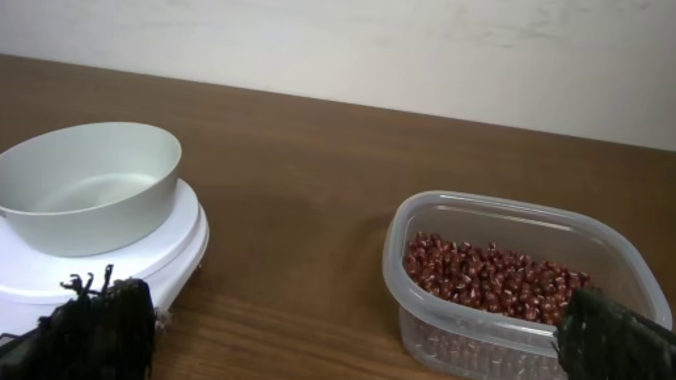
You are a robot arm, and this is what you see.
- Looking at this frame, how far are the fingertips from the bowl @ (76,188)?
- 32.4 cm.
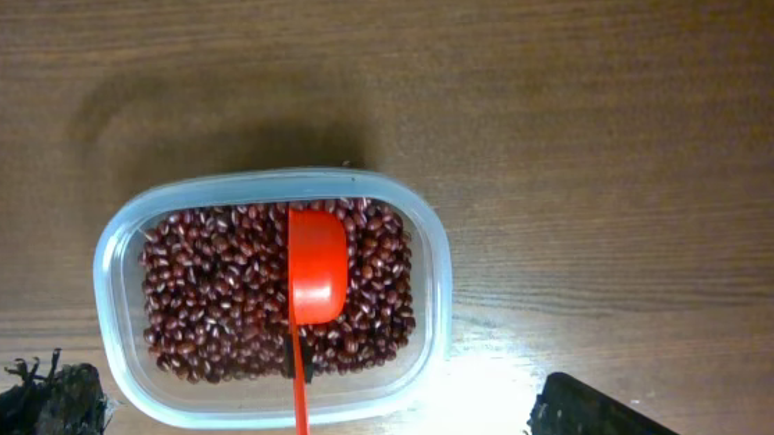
- Looking at this frame, how far are the fingertips from the orange-red plastic scoop?
- 11.7 cm.
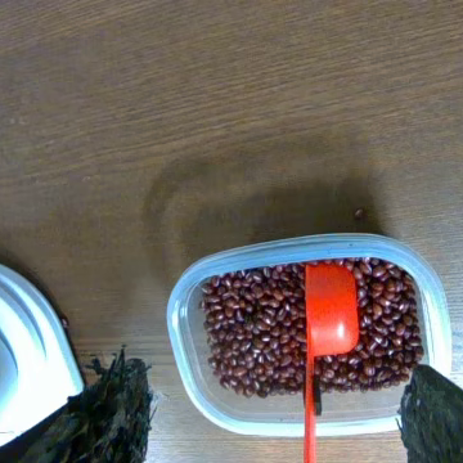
- Looking at this frame, how far are the fingertips from the orange-red plastic scoop?
- 14.6 cm.
